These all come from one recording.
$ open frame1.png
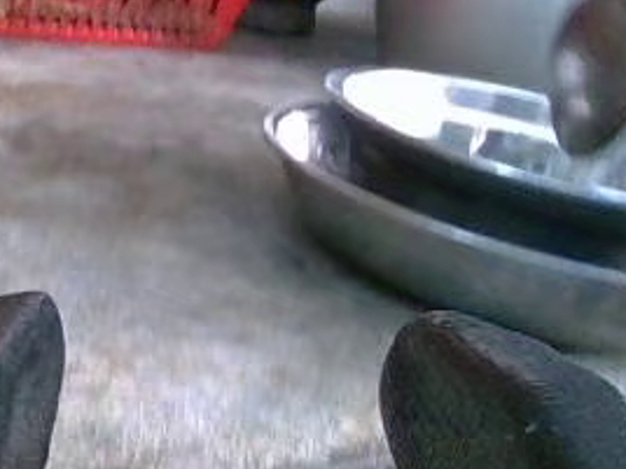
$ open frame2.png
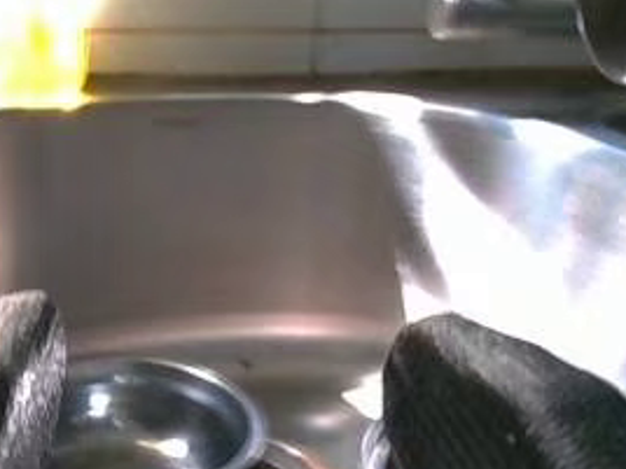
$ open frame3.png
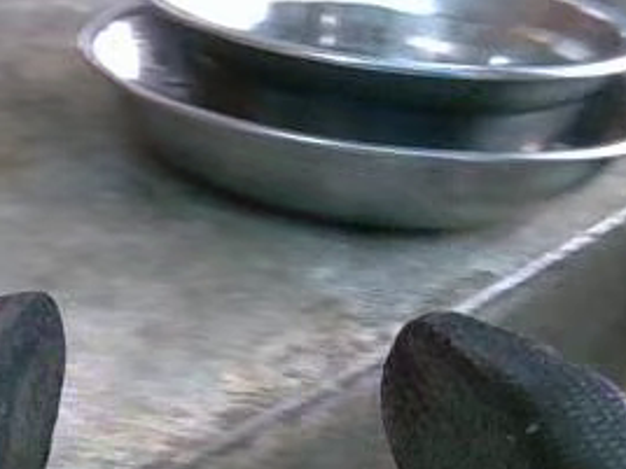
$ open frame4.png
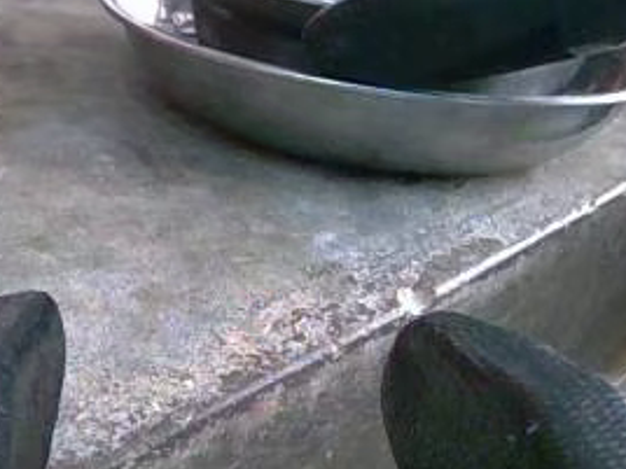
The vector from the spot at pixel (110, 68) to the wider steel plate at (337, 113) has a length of 10.6 centimeters.
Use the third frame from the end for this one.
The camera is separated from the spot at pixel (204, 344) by 68.1 centimeters.
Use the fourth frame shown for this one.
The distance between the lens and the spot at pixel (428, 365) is 9.8 centimeters.
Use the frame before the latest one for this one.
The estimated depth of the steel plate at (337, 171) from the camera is 22.8 centimeters.
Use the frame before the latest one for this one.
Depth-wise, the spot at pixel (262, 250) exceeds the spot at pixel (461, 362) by 14.0 centimeters.
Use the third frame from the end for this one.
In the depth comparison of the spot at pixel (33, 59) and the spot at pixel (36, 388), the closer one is the spot at pixel (36, 388).
